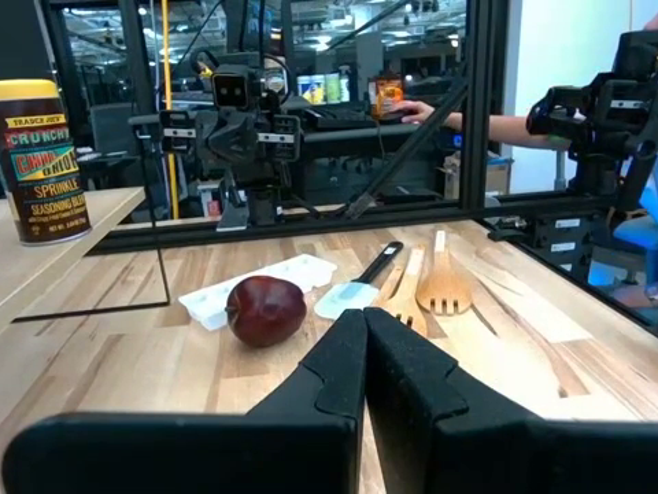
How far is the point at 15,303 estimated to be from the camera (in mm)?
260

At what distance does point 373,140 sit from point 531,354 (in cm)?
101.0

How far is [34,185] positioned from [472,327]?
41.5 centimetres

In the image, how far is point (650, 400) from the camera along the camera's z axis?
356mm

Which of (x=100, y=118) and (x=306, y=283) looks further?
(x=100, y=118)

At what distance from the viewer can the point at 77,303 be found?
22.69 inches

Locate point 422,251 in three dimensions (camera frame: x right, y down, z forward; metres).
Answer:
(0.135, 0.007, 0.648)

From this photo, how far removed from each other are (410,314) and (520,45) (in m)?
2.444

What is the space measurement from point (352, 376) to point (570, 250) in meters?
0.983

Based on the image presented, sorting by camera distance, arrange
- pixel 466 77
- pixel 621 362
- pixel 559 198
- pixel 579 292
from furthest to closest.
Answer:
pixel 559 198 → pixel 466 77 → pixel 579 292 → pixel 621 362

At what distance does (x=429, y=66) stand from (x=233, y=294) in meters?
2.917

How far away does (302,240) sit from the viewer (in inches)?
29.09

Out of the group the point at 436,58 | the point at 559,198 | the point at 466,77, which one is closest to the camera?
the point at 466,77

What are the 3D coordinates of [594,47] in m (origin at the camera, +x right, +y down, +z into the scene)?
(1.463, -1.103, 2.505)

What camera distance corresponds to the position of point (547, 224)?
862mm

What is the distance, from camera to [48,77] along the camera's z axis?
2.898 metres

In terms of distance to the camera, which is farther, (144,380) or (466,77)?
(466,77)

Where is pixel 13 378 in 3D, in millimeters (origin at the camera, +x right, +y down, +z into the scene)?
(-321, 133, 432)

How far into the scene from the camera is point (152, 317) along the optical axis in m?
0.528

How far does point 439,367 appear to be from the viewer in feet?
0.238

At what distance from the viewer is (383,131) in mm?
1305

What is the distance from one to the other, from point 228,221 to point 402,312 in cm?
41.6

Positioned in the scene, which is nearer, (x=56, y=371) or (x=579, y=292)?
(x=56, y=371)
